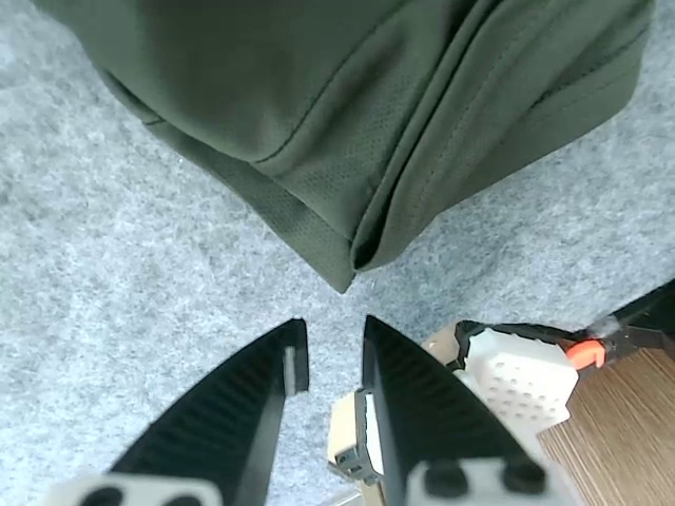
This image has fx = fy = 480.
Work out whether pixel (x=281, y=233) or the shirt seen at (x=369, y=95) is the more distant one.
Pixel (x=281, y=233)
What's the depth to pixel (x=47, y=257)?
~145 mm
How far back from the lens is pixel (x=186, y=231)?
~149 mm
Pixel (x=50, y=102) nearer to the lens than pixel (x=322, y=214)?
Yes
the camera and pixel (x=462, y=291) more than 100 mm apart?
Yes
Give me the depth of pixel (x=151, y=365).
~182 mm
